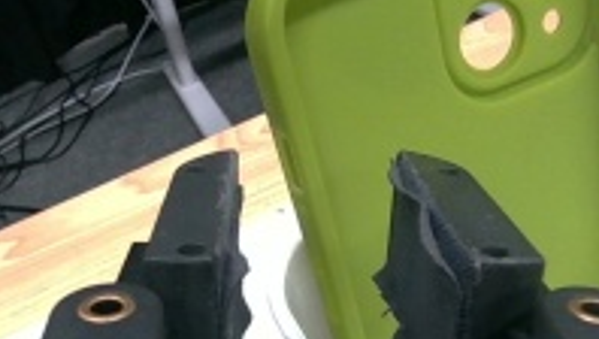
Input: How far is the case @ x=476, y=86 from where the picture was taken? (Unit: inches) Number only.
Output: 4.8
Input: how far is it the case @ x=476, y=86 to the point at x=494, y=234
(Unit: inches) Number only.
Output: 1.8
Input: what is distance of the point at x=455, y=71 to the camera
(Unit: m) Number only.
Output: 0.119
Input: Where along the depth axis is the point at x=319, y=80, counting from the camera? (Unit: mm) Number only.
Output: 107
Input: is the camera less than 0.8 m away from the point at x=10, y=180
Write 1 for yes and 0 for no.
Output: 0
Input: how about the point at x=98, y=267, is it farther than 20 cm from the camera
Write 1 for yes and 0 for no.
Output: 1
